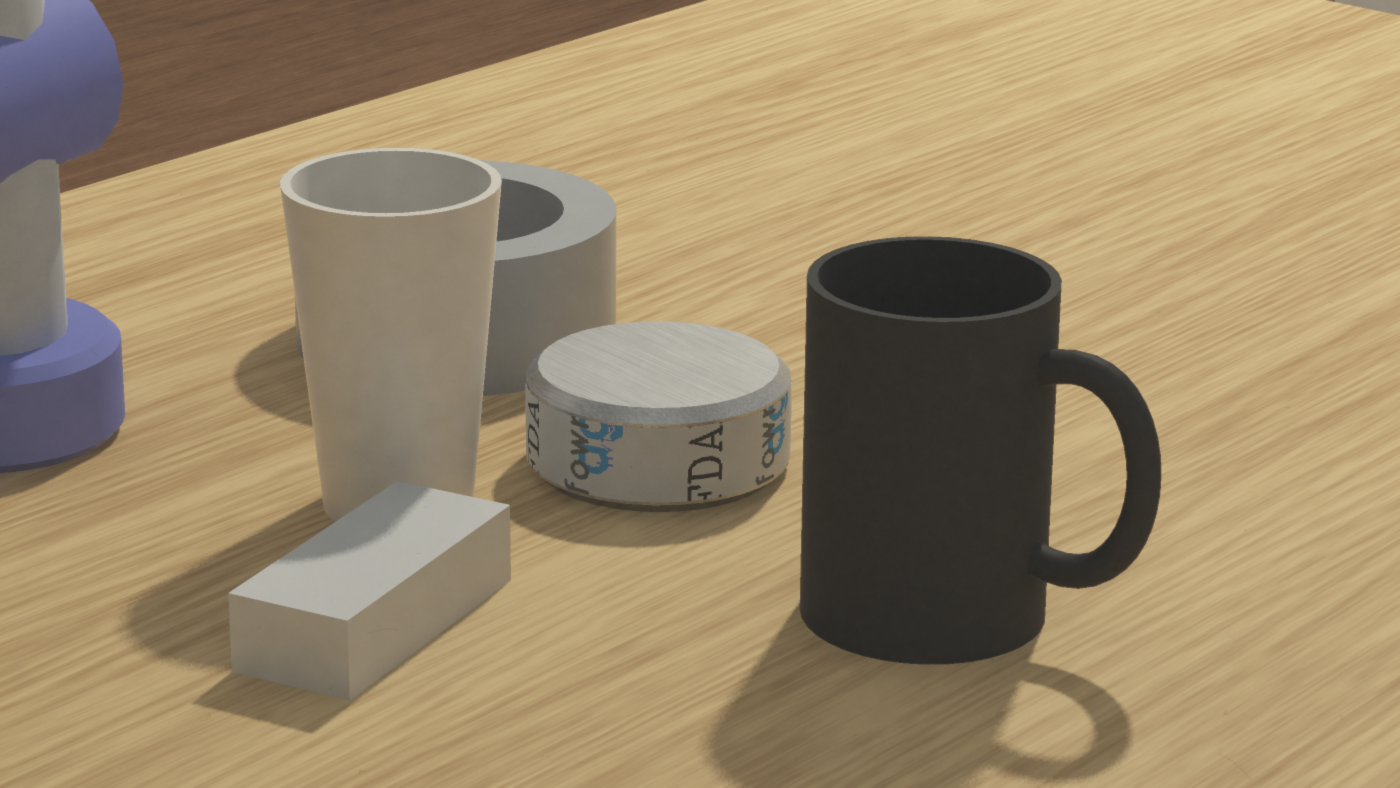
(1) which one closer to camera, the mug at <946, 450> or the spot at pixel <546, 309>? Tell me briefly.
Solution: The mug at <946, 450> is closest.
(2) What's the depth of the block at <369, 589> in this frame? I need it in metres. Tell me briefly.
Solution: Roughly 1.000 metres from the viewpoint.
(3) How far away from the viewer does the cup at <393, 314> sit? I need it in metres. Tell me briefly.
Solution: Its depth is about 1.063 metres.
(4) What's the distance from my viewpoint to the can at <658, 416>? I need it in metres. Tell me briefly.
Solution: Close to 1.100 metres.
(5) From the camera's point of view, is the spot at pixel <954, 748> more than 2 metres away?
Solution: Nope.
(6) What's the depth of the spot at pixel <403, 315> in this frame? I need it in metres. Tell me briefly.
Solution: About 1.064 metres.
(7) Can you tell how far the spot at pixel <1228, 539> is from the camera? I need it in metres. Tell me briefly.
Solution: Estimated at 1.098 metres.
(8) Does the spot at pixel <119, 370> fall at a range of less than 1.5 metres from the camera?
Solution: Yep.
